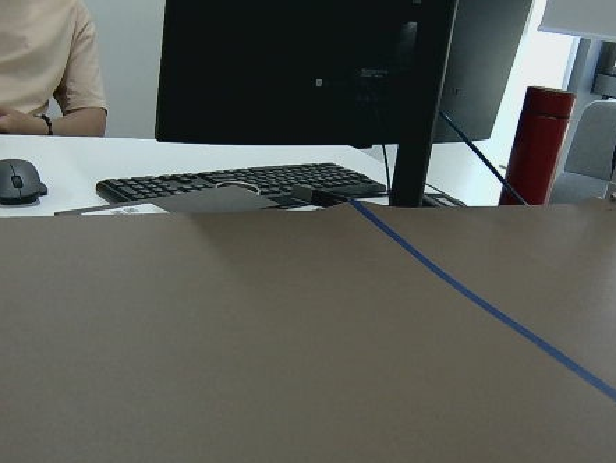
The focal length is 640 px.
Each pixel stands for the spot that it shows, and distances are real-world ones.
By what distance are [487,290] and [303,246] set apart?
15.3 centimetres

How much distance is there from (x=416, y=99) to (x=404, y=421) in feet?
1.55

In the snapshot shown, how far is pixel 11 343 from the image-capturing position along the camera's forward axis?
1.127 feet

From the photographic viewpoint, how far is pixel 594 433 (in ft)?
1.08

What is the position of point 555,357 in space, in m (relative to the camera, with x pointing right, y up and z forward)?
(0.159, -0.081, 0.405)

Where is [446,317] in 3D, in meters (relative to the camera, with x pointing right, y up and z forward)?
(0.096, -0.060, 0.441)

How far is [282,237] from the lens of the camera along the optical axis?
21.52 inches

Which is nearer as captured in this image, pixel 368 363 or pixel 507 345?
pixel 368 363

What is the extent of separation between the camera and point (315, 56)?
709mm

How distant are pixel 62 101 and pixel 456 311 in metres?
1.35

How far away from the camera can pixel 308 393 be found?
333 mm

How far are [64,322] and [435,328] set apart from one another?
23.0 centimetres

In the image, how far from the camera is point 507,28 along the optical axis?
2.889 feet

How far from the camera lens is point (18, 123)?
1306 millimetres

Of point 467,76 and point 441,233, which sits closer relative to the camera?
point 441,233

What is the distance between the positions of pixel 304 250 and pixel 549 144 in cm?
45.6

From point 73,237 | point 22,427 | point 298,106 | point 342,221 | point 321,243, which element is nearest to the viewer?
point 22,427

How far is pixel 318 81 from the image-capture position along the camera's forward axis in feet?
2.38

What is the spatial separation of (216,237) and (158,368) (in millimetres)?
201

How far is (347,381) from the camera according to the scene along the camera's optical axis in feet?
1.15

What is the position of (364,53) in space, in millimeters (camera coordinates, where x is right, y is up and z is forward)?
(65, 203, 744)

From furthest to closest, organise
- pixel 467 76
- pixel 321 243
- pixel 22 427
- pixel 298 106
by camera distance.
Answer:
pixel 467 76
pixel 298 106
pixel 321 243
pixel 22 427

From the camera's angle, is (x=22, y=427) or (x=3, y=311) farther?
(x=3, y=311)
